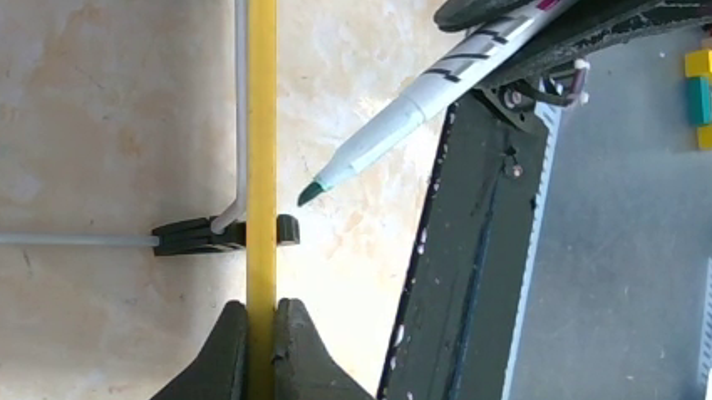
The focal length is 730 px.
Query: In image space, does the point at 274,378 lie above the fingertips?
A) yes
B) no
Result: B
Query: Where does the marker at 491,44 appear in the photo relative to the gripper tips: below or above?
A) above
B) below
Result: A
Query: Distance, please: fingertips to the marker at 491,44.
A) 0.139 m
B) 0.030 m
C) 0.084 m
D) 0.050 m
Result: C
